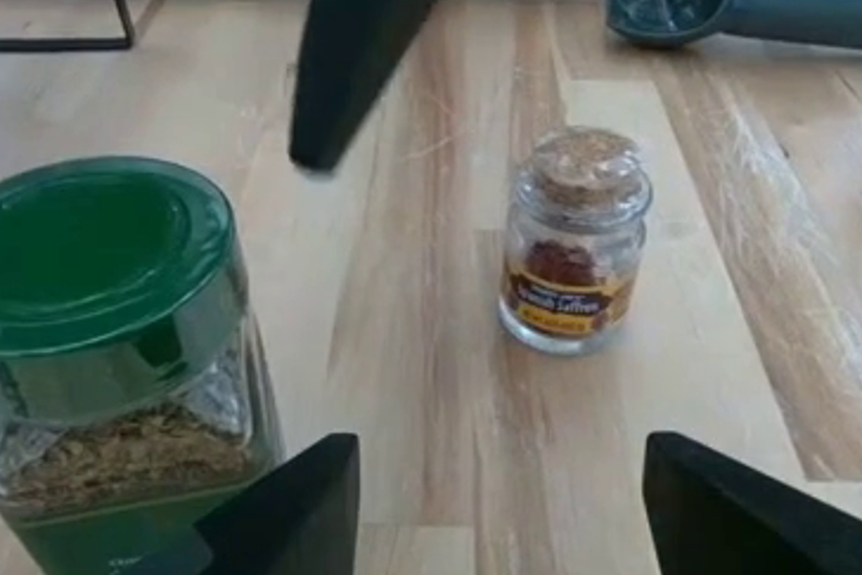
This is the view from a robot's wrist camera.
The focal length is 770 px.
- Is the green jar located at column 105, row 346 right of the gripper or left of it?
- Hmm, left.
